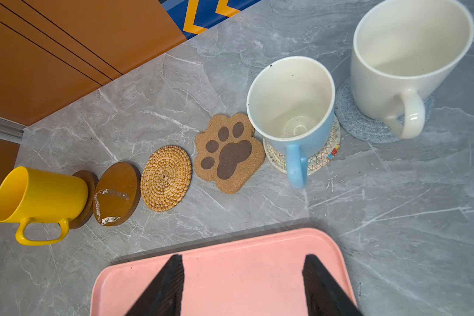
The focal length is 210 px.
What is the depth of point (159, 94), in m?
0.43
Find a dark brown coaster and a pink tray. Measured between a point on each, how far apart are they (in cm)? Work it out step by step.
Dark brown coaster: pixel (118, 194), depth: about 37.2 cm
Pink tray: pixel (244, 296), depth: about 25.5 cm
Difference across the image: about 24.7 cm
Depth difference = 37.2 - 25.5 = 11.7 cm
Straight-line distance = sqrt(difference across the image^2 + depth difference^2) = sqrt(24.7^2 + 11.7^2) = 27.3 cm
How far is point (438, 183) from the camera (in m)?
0.22
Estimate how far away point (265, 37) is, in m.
0.37
